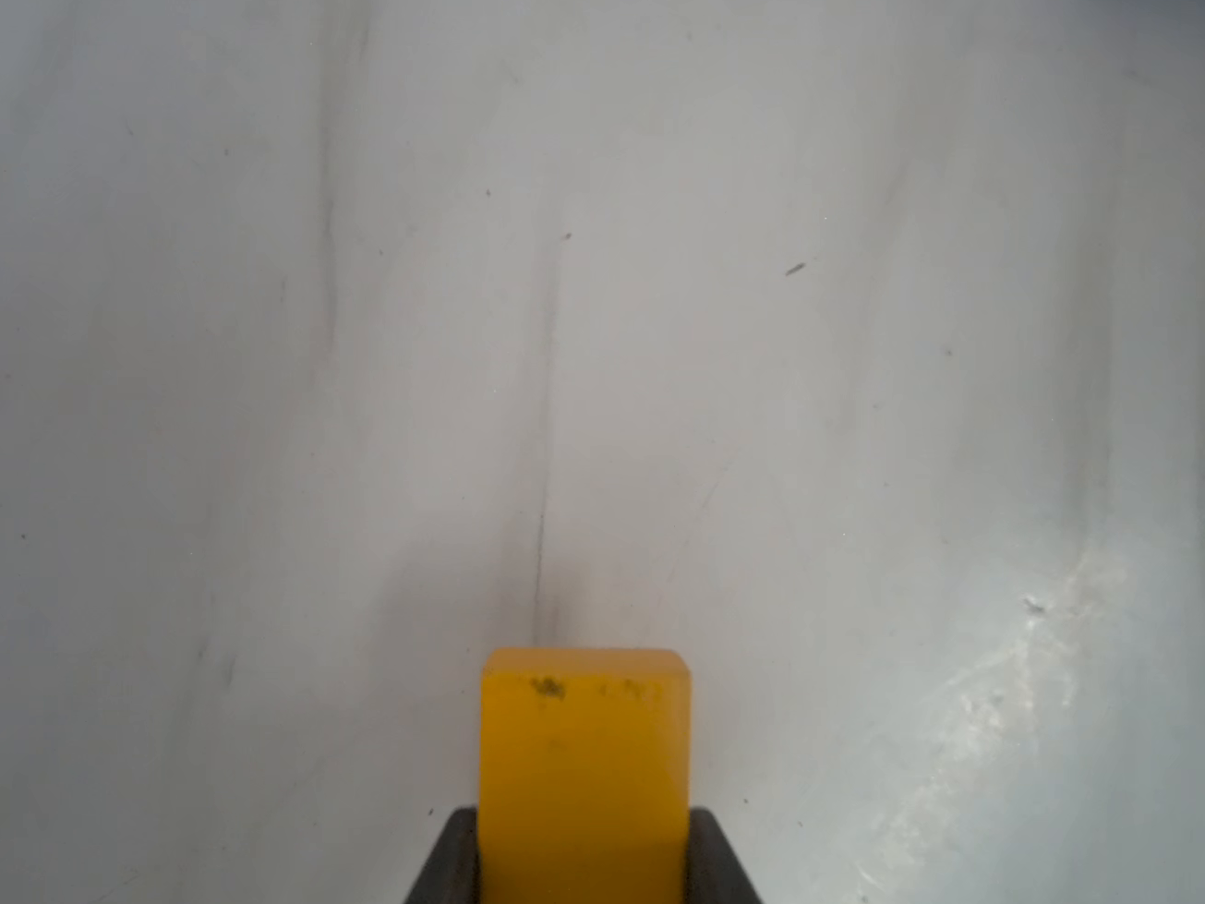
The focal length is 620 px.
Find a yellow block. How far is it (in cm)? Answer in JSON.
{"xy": [581, 712], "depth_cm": 7.8}
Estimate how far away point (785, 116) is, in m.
0.12
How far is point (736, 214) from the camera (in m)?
0.12
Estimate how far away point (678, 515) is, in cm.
12.5
